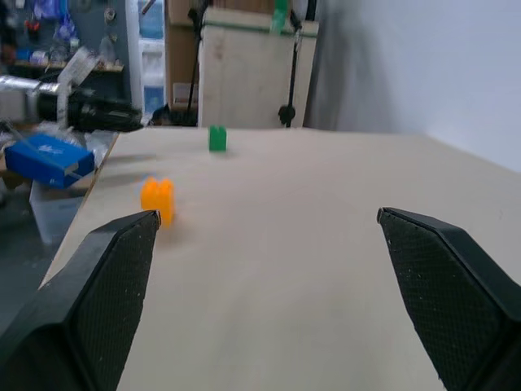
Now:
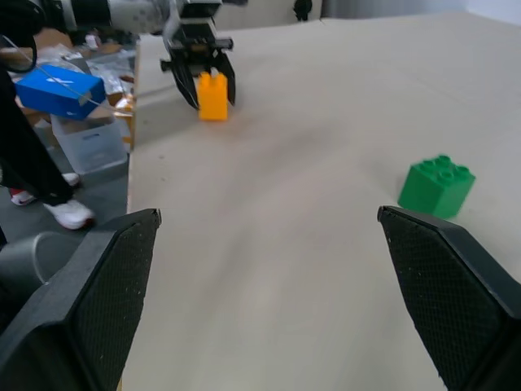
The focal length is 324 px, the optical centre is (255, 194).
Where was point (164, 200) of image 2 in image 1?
hidden
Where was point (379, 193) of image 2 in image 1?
[318, 325]
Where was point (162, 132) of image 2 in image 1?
hidden
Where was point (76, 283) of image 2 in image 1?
on the gripper
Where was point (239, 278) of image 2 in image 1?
out of view
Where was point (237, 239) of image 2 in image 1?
[144, 371]
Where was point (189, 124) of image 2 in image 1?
hidden
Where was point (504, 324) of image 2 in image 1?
on the gripper
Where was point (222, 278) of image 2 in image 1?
out of view
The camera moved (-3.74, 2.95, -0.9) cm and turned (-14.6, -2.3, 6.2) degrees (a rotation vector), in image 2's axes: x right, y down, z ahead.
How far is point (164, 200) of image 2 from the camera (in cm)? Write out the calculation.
In image 1: hidden, so can't triangulate
Estimated depth ≈ 26.7 cm
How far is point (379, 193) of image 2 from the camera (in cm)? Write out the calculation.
In image 1: (318, 325)
Lens distortion: small
Corrected for the turn = (318, 325) rotated by (14.6, 2.3, -6.2) degrees = (336, 229)
Disparity in x = 336 - 379 = -43 px
Pixels from centre = 336 - 255 = 81 px
Depth = (focal length × move right - pixels from centre × move ahead) / disparity = (324 × (-3.74) - 81 × (-0.9)) / (-43) = (-1211.76 - (-72.9)) / (-43) = -1138.86 / (-43) = 26.5 cm
